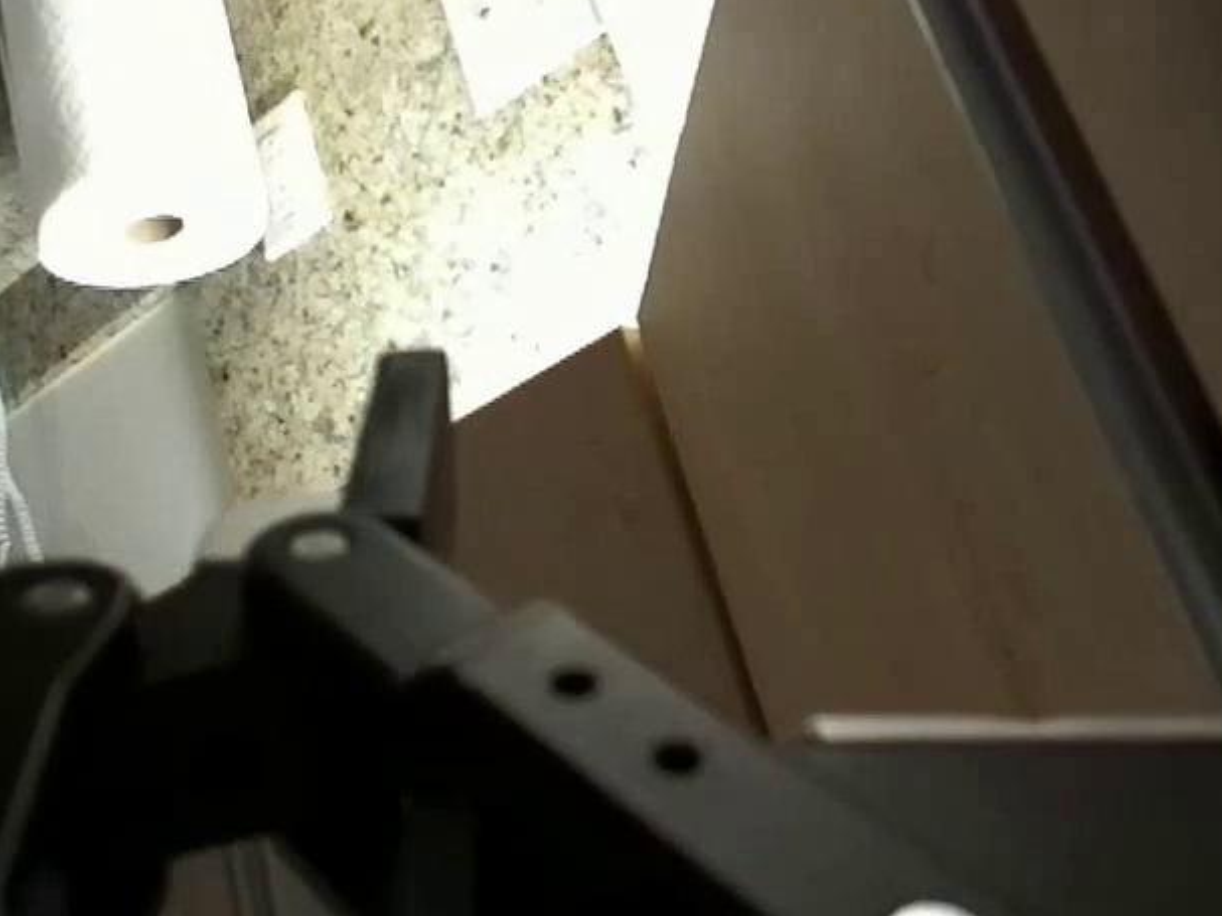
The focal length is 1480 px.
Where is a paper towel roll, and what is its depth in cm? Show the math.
Pixel: (133, 129)
Endpoints: (8, 86), (231, 38)
Span in the image = sqrt((231 - 8)^2 + (86 - 38)^2) = 228 px
Real span ≈ 15.8 cm
Distance = focal length * real span / span in the image = 1480 * 15.8 / 228 = 102.6 cm
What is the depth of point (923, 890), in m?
0.073
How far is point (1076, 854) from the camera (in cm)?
8.6
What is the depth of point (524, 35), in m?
1.027
